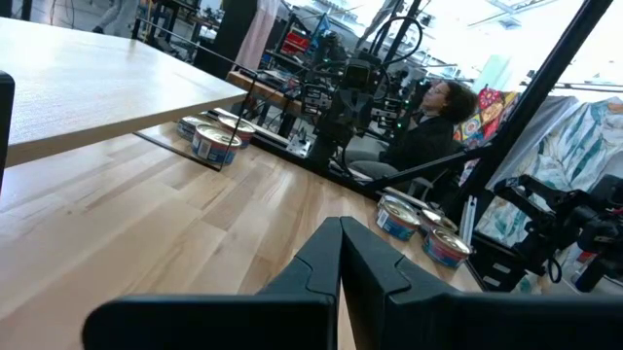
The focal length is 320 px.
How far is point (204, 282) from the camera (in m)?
0.31
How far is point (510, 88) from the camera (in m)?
3.89
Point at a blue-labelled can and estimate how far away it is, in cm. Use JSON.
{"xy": [210, 140], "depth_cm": 54.8}
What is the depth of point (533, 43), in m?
3.88
